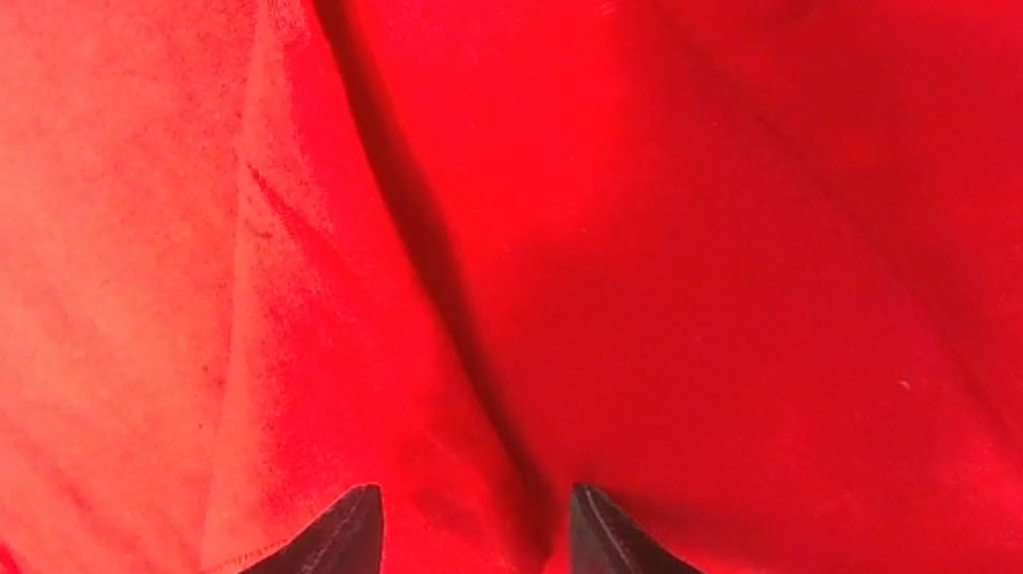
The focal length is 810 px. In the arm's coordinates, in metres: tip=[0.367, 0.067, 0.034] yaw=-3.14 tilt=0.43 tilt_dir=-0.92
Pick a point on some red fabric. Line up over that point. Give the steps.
Red fabric: pixel (717, 213)
Going straight down, the gripper lands at: (492, 462)
Error right in the picture ~ 0.035 m
Error up in the picture ~ 0.054 m
Picture right, in the arm's axes = (cos(yaw), sin(yaw)) = (cos(-3.14), sin(-3.14)) = (-1.000, -0.002)
Picture up, in the arm's axes = (-sin(yaw), cos(yaw)) = (0.002, -1.000)
Move = error right * picture right + error up * picture up = 0.035 * (-1.000, -0.002) + 0.054 * (0.002, -1.000) = (-0.035, -0.054) m
New position = tip + move = (0.367, 0.067) + (-0.035, -0.054) = (0.332, 0.013) m
Length of the move = sqrt((-0.035)**2 + (-0.054)**2) = 0.064 m
Lined up already (within 0.02 m)? 0.064 >= 0.02, so no
